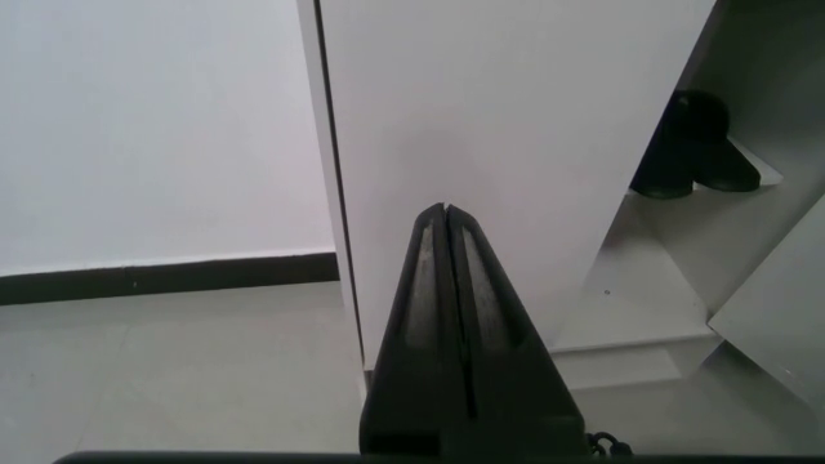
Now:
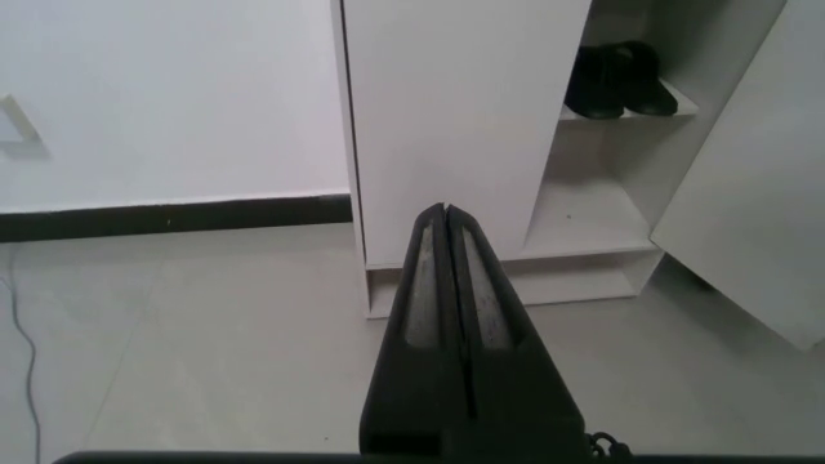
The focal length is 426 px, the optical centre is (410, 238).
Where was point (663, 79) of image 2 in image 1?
[732, 137]
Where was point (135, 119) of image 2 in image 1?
[85, 175]
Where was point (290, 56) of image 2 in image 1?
[269, 103]
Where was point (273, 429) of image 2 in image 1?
out of view
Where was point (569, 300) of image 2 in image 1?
[604, 389]
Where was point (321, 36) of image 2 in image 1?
[307, 80]
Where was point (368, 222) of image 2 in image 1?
[361, 330]
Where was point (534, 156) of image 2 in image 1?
[579, 252]
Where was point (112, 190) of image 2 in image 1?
[65, 251]
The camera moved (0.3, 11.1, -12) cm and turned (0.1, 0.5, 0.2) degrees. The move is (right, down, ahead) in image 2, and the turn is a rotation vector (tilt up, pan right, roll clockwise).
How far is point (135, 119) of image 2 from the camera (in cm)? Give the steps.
Match in image 1: (85, 175)
Lens distortion: small
Without the rotation = (85, 175) rotated by (-0.1, -0.5, -0.2) degrees = (79, 176)
Shift in y = 176 - 119 = 57 px
Pixels from centre = 176 - 238 = -62 px
Depth = (focal length * move down - pixels from centre * move ahead) / shift = (426 * 11.1 - (-62) * (-12)) / 57 = (4728.6 - 744) / 57 = 3984.6 / 57 = 69.9 cm
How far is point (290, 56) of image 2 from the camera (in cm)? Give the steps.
Match in image 1: (269, 103)
Lens distortion: small
Without the rotation = (269, 103) rotated by (-0.1, -0.5, -0.2) degrees = (264, 104)
Shift in y = 104 - 56 = 48 px
Pixels from centre = 104 - 238 = -134 px
Depth = (focal length * move down - pixels from centre * move ahead) / shift = (426 * 11.1 - (-134) * (-12)) / 48 = (4728.6 - 1608) / 48 = 3120.6 / 48 = 65.0 cm
